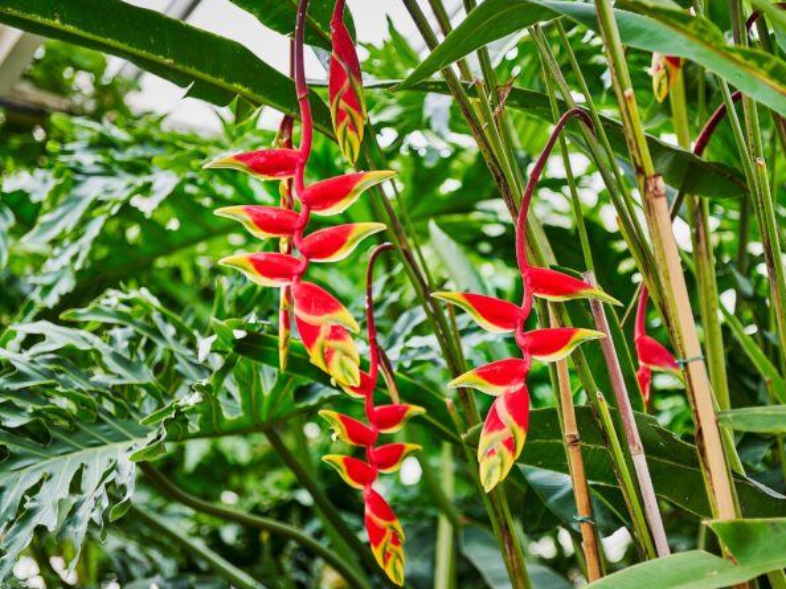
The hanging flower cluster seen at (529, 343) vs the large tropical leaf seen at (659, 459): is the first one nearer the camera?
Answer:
yep
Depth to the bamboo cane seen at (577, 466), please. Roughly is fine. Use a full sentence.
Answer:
The bamboo cane seen at (577, 466) has a depth from the camera of 1.9m.
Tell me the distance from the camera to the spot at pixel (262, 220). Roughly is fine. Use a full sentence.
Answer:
The picture puts the spot at pixel (262, 220) at a depth of 1.7m.
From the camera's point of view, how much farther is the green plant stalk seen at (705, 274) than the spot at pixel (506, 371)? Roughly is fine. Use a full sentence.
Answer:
Measured from the camera, the green plant stalk seen at (705, 274) sits behind the spot at pixel (506, 371) by 0.4m.
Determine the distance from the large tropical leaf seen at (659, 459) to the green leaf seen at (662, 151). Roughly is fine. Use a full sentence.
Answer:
As the crow flies, the large tropical leaf seen at (659, 459) to the green leaf seen at (662, 151) is 0.4m.
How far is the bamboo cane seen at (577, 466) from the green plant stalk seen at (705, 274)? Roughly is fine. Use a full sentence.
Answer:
Going straight from the bamboo cane seen at (577, 466) to the green plant stalk seen at (705, 274) covers 0.4m.
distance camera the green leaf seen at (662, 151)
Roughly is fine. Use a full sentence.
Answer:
The distance between the lens and the green leaf seen at (662, 151) is 2.0m.
